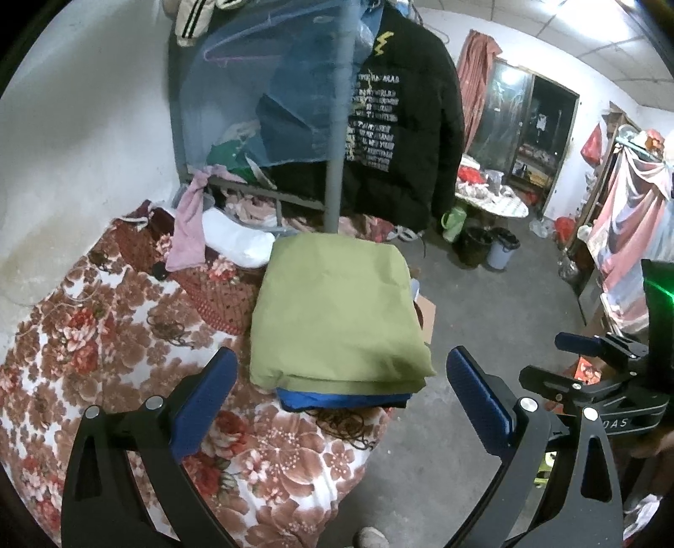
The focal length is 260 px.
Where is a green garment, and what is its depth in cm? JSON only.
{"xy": [335, 324], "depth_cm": 43.8}
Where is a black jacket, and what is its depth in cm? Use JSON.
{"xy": [405, 120], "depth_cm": 57.6}
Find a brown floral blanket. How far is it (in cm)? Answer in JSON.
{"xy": [295, 461], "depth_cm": 42.4}
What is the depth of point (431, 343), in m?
1.355
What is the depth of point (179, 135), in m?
0.900
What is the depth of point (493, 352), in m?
1.319
